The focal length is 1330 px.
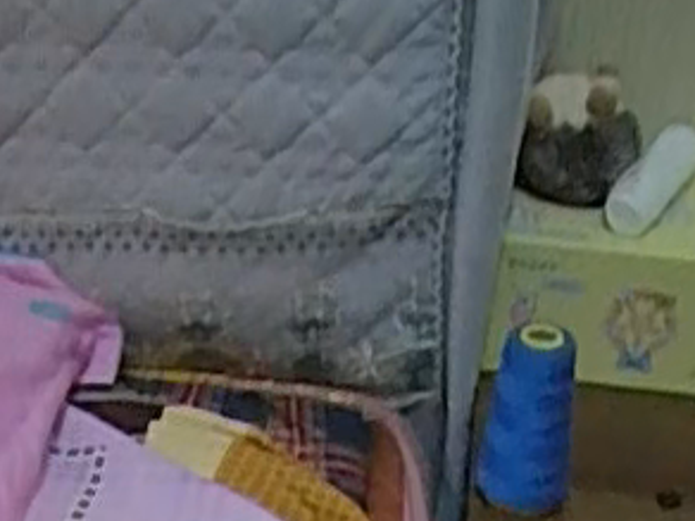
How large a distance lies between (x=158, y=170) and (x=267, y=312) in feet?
0.40

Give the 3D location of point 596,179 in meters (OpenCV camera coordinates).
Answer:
(0.159, -0.052, 0.861)

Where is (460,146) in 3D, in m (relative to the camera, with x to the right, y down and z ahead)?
(0.070, -0.071, 0.830)

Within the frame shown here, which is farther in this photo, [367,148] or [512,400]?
[367,148]

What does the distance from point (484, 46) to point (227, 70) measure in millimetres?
158

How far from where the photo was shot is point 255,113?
2.715 feet

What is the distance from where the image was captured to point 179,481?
76.8cm

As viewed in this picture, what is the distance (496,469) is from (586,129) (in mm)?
237

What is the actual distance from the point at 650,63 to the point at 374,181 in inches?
8.97

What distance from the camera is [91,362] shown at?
0.86 m

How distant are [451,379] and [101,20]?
1.088 feet

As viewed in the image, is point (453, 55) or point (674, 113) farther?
point (674, 113)

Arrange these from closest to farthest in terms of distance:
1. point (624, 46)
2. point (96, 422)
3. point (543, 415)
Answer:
point (543, 415), point (96, 422), point (624, 46)

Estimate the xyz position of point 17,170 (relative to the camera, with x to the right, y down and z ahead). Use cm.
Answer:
(-21.8, -6.0, 87.4)

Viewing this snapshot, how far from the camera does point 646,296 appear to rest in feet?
2.78

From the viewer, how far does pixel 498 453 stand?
74.8cm

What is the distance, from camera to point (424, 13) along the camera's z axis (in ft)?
2.70

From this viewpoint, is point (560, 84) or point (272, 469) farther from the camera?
point (560, 84)

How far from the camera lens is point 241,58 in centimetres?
81.6

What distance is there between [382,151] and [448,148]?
0.137 ft

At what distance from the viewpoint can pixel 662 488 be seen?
2.577ft

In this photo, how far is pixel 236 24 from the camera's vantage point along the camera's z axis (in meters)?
0.81

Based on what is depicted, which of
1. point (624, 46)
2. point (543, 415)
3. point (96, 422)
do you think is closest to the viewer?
point (543, 415)
